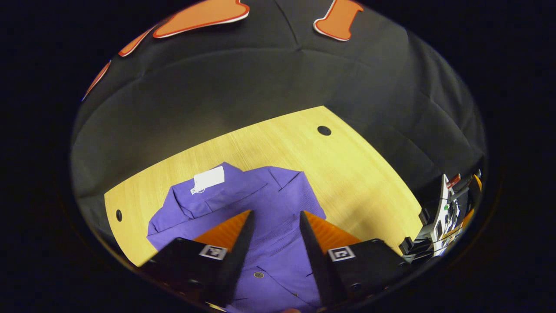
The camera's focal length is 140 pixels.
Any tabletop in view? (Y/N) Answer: Y
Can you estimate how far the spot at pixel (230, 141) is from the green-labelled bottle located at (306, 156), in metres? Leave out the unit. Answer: green-labelled bottle not found
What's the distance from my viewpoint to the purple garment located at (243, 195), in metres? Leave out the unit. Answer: 0.320
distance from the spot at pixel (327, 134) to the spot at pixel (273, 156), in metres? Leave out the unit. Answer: 0.238
